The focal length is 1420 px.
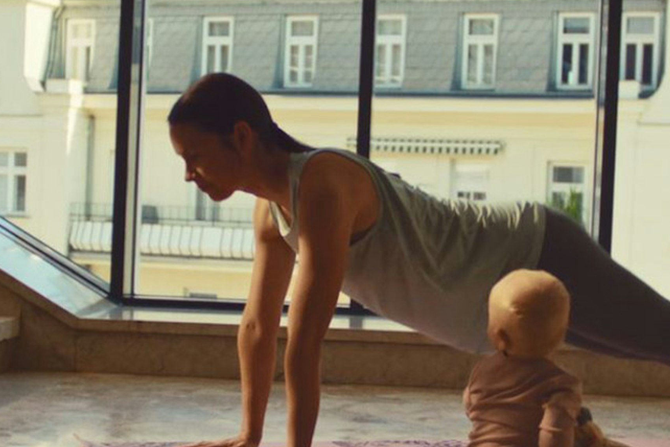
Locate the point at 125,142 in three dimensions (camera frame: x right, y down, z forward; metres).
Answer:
(-0.70, -0.27, 4.73)

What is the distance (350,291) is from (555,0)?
2.25m

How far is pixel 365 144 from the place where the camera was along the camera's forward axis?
471cm

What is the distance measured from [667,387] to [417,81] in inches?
49.6

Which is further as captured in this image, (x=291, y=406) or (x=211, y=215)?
(x=211, y=215)

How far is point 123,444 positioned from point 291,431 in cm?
58

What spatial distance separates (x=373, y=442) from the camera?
3.07 m

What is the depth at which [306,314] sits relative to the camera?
2.42 metres

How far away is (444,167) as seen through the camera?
4.71m

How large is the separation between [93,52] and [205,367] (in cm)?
124

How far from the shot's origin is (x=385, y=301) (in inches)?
105

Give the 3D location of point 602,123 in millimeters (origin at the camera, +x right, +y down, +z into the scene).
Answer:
(873, -325, 4672)

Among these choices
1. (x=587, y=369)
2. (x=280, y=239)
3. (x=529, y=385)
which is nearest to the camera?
(x=529, y=385)

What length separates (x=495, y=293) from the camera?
2.29 metres

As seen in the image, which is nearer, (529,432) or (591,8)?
(529,432)

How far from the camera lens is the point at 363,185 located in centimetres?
256

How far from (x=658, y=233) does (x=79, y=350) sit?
1921 mm

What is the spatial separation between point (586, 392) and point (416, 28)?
52.3 inches

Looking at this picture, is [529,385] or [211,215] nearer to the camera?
[529,385]

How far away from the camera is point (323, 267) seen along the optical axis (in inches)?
96.0

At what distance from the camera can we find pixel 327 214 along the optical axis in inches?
96.7

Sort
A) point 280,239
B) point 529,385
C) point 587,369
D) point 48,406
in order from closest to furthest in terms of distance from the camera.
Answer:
point 529,385
point 280,239
point 48,406
point 587,369

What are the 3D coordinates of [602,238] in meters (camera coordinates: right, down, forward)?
(0.87, 0.05, 4.65)
